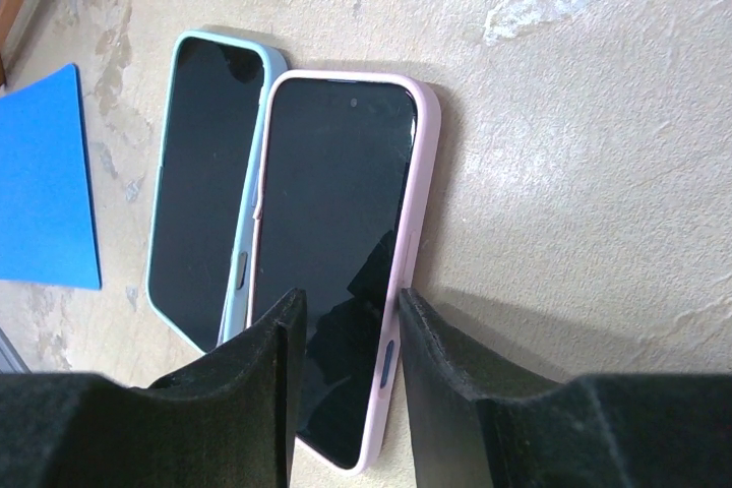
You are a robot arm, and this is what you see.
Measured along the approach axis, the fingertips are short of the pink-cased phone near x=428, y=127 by 1.3 in.
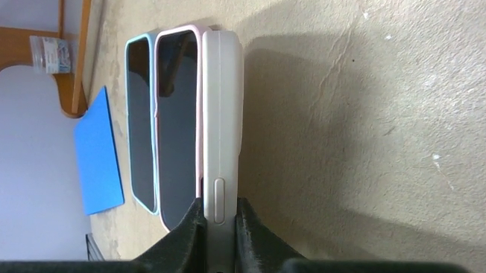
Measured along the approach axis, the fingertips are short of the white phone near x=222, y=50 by 0.6 in.
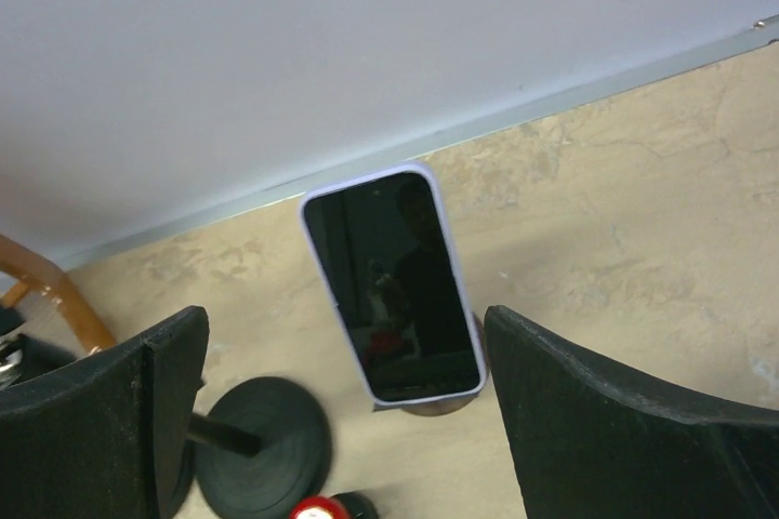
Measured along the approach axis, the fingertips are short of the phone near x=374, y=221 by 3.5 in.
